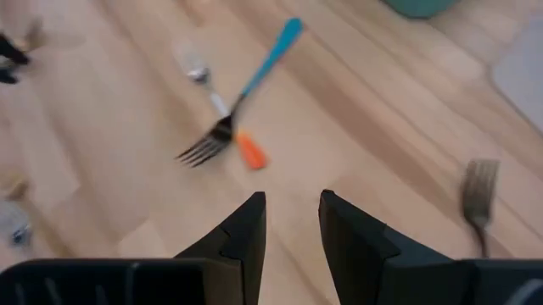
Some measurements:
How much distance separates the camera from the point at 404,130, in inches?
10.0
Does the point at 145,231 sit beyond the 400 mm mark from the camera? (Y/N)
N
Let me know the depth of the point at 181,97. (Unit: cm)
30.6
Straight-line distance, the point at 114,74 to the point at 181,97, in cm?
9.8
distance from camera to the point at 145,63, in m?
0.329
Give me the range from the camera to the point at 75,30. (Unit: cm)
36.5
